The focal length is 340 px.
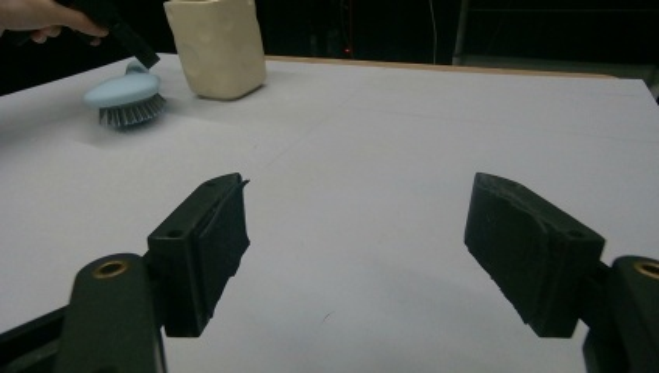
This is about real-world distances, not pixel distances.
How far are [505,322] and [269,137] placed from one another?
0.238 m

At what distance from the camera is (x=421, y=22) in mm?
1497

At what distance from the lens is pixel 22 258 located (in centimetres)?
20.1

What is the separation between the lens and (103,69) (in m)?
0.587

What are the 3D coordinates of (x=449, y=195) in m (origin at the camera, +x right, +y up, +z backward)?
(0.080, -0.006, -0.222)

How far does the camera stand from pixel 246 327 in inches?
6.04

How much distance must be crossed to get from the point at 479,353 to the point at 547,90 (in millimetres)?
327

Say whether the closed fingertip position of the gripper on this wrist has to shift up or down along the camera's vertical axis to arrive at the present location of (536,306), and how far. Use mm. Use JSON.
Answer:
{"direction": "down", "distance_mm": 20}

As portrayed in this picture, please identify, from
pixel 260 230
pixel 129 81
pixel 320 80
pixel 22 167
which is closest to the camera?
pixel 260 230

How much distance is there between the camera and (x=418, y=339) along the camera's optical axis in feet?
0.468

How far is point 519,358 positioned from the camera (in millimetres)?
133

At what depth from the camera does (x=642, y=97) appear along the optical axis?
32.4cm

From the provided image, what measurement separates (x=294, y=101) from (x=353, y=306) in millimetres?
280

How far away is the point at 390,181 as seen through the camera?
0.789ft

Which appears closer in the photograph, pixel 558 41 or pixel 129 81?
pixel 129 81

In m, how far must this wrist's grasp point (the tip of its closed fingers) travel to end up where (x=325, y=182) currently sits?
0.134

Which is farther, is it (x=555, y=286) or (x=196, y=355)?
(x=196, y=355)

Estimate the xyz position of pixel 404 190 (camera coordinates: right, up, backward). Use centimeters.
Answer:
(5.2, -0.3, -23.0)

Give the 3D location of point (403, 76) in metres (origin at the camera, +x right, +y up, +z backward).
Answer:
(0.095, 0.140, -0.431)

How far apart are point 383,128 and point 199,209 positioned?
0.257 meters

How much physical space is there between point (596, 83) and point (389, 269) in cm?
35.3

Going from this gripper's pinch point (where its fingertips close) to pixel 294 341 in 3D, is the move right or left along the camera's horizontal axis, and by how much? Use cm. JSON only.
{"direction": "left", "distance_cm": 2.4}

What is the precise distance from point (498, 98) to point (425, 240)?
234 millimetres

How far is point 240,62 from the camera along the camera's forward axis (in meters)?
0.385

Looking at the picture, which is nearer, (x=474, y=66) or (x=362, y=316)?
(x=362, y=316)

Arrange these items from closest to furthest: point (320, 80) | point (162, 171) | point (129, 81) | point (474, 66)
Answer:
point (162, 171) < point (129, 81) < point (320, 80) < point (474, 66)

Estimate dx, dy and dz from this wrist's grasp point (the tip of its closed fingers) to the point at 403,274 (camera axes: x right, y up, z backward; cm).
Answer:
(2.9, -3.8, -5.9)
